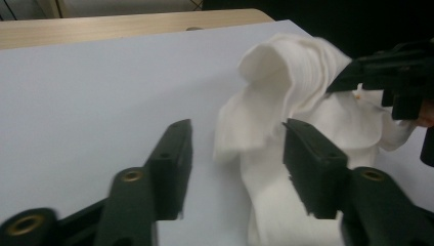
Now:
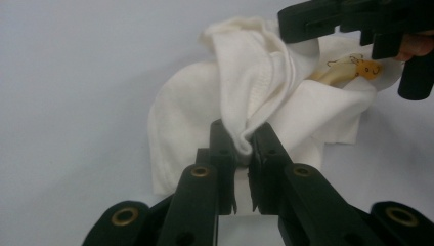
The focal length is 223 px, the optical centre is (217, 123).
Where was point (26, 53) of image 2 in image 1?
[103, 84]
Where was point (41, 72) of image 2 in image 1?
[114, 100]
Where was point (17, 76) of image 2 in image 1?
[97, 102]
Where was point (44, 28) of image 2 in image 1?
[118, 65]
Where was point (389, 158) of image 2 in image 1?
hidden
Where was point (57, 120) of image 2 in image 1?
[124, 141]
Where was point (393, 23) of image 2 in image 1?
[414, 90]
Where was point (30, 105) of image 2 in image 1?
[104, 126]
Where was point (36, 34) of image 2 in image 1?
[112, 69]
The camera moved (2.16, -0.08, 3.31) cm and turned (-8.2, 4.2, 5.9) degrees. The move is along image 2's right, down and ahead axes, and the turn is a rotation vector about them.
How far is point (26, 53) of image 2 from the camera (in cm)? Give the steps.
In image 1: (103, 84)
Lens distortion: small
Corrected for the turn = (103, 84) rotated by (8.2, -4.2, -5.9) degrees = (72, 62)
Shift in x = 72 - 26 = 46 px
Pixels from centre = 72 - 217 = -145 px
Depth = (focal length * move right - pixels from centre * move ahead) / shift = (223 * 2.16 - (-145) * 3.31) / 46 = (481.68 - (-479.95)) / 46 = 961.63 / 46 = 20.9 cm
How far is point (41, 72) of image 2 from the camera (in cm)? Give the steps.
In image 1: (114, 100)
Lens distortion: small
Corrected for the turn = (114, 100) rotated by (8.2, -4.2, -5.9) degrees = (87, 78)
Shift in x = 87 - 41 = 46 px
Pixels from centre = 87 - 217 = -130 px
Depth = (focal length * move right - pixels from centre * move ahead) / shift = (223 * 2.16 - (-130) * 3.31) / 46 = (481.68 - (-430.3)) / 46 = 911.98 / 46 = 19.8 cm
